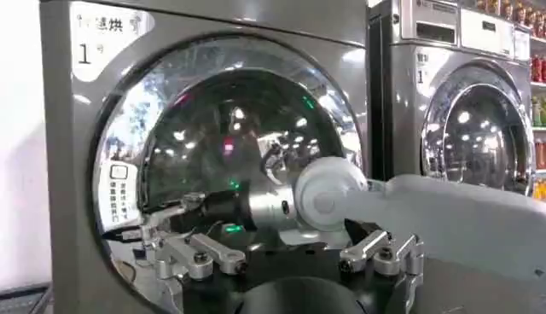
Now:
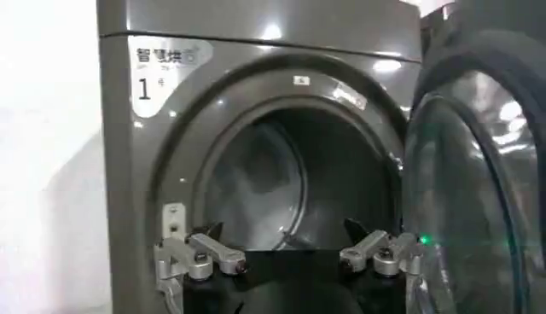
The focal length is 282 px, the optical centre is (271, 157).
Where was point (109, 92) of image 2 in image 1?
[50, 55]
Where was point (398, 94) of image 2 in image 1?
[342, 76]
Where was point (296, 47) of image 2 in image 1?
[241, 24]
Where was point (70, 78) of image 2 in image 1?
[33, 49]
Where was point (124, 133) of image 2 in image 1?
[65, 97]
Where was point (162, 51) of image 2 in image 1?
[103, 19]
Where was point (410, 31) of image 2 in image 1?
[358, 17]
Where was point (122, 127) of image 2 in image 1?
[62, 90]
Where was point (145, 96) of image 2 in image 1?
[85, 61]
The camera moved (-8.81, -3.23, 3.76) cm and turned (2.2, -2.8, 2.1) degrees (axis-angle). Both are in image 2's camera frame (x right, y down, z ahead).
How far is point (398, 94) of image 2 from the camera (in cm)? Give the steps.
In image 1: (342, 76)
Lens distortion: small
Corrected for the turn = (342, 76) rotated by (-2.2, 2.8, -2.1) degrees = (353, 84)
Parallax in x = 353 - 398 = -45 px
Pixels from centre = 353 - 271 = 82 px
Depth = (focal length × move right - pixels from centre × move ahead) / parallax = (282 × (-8.81) - 82 × 3.76) / (-45) = (-2484.42 - 308.32) / (-45) = -2792.74 / (-45) = 62.1 cm
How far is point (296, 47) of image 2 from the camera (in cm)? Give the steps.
In image 1: (241, 24)
Lens distortion: small
Corrected for the turn = (241, 24) rotated by (-2.2, 2.8, -2.1) degrees = (251, 38)
Parallax in x = 251 - 296 = -45 px
Pixels from centre = 251 - 271 = -20 px
Depth = (focal length × move right - pixels from centre × move ahead) / parallax = (282 × (-8.81) - (-20) × 3.76) / (-45) = (-2484.42 - (-75.2)) / (-45) = -2409.22 / (-45) = 53.5 cm
